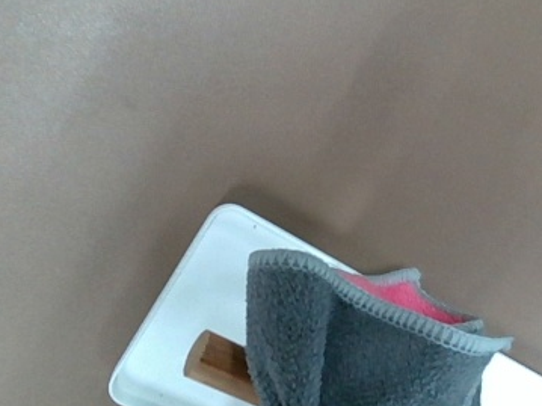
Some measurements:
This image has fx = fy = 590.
1. what depth is the cloth at [370, 370] at
A: 1.41m
B: 0.16m
C: 0.68m
D: 0.33m
B
2. How far is point [328, 322] from me, looking through this camera?
A: 0.16m
B: 0.27m
A
3. Depth estimate for point [8, 177], please.
A: 0.12m
B: 0.25m
B
4. Find the depth of point [159, 372].
A: 1.02m
B: 0.27m
C: 0.43m
D: 0.66m
B
5. Estimate the camera's range to the tray at [174, 340].
A: 0.16m
B: 0.09m
C: 0.27m
C
6. How far apart are the tray at [174, 340] and point [126, 394] in real space, point to point?
A: 0.17m
B: 0.03m
C: 0.08m
D: 0.36m
B
